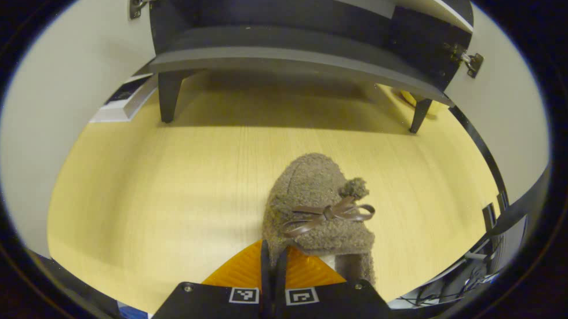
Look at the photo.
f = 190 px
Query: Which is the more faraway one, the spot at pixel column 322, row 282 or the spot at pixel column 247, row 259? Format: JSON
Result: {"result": "spot at pixel column 247, row 259"}
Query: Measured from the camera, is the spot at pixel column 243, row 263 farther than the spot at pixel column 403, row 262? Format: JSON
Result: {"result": false}
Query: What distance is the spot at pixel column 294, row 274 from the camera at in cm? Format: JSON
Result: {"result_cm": 8.3}
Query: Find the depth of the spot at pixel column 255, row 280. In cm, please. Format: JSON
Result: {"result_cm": 7.7}
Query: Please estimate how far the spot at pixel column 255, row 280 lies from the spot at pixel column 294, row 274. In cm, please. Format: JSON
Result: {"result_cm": 2.2}
